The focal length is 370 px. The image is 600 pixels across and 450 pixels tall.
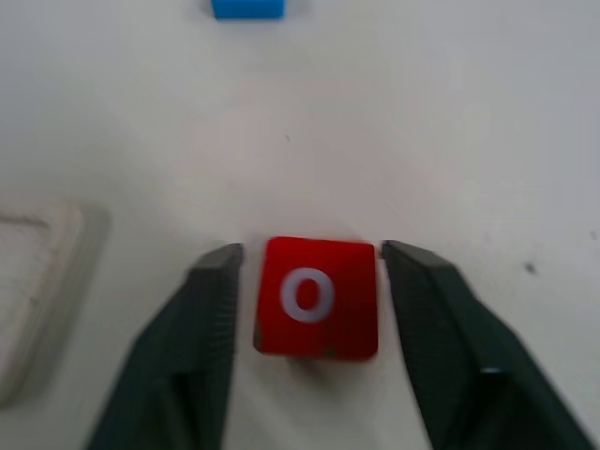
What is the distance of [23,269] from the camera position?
110 mm

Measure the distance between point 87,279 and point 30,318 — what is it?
17 millimetres

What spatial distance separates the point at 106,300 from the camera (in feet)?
0.35

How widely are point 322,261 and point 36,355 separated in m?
0.08

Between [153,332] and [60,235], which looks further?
[60,235]

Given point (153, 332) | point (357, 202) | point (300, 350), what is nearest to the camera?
point (153, 332)

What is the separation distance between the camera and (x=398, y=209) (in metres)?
0.12

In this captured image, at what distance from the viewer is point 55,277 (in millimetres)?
109

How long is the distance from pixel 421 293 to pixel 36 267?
10.9 cm

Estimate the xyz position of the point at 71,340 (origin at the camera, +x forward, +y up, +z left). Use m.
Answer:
(0.102, -0.032, 0.062)

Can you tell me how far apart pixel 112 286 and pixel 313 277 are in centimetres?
6.0

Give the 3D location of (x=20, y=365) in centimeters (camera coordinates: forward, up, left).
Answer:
(9.8, -3.8, 7.3)

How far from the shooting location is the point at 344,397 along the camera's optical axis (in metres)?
0.10

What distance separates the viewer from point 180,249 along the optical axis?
0.11 metres

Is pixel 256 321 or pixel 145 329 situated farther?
pixel 256 321

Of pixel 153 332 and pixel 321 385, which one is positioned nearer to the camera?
pixel 153 332

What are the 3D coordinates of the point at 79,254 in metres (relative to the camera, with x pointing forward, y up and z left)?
(0.113, -0.009, 0.066)

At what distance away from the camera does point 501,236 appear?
11.8 cm

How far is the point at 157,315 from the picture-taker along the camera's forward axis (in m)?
0.07

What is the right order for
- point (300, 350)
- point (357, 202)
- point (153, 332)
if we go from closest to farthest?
point (153, 332) < point (300, 350) < point (357, 202)

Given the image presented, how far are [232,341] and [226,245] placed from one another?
0.03 meters

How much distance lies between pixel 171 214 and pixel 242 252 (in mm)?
29

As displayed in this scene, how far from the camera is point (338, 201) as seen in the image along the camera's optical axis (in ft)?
0.40
